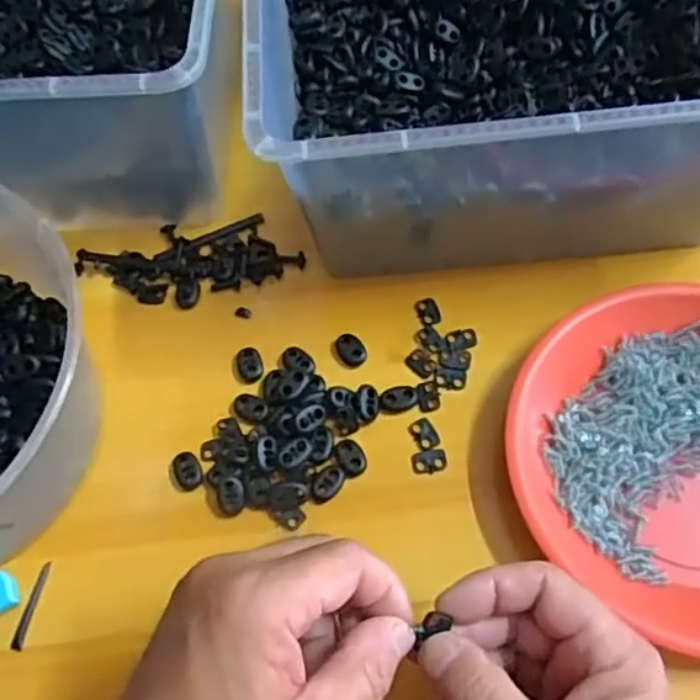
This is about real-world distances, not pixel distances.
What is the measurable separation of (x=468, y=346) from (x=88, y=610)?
0.254 meters

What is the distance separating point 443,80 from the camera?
47.7 cm

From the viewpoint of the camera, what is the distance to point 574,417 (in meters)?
0.404

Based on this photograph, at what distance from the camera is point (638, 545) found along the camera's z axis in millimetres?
377

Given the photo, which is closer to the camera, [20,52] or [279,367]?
[279,367]

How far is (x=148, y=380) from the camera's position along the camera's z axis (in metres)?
0.443

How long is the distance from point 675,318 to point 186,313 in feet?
0.955

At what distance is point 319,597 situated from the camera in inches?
10.40

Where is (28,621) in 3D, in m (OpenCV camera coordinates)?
(-0.167, 0.141, 0.384)

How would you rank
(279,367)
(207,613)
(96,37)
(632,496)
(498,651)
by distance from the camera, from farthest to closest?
(96,37) > (279,367) > (632,496) > (498,651) > (207,613)

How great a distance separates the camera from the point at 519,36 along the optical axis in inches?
19.81

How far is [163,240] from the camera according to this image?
487 millimetres

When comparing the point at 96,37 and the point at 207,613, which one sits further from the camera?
the point at 96,37

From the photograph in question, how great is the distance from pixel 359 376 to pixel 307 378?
1.22 inches

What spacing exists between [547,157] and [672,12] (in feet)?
0.533

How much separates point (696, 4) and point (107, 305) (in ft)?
1.356

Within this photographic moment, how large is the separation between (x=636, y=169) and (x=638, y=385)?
0.116 m

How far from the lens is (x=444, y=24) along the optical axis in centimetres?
52.1

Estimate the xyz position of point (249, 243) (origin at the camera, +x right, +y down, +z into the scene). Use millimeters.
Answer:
(-65, -69, 480)

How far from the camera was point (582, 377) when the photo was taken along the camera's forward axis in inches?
16.41

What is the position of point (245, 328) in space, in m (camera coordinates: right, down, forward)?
(-0.064, -0.013, 0.454)

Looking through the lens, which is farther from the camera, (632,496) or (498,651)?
(632,496)

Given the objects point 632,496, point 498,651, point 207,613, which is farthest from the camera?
point 632,496
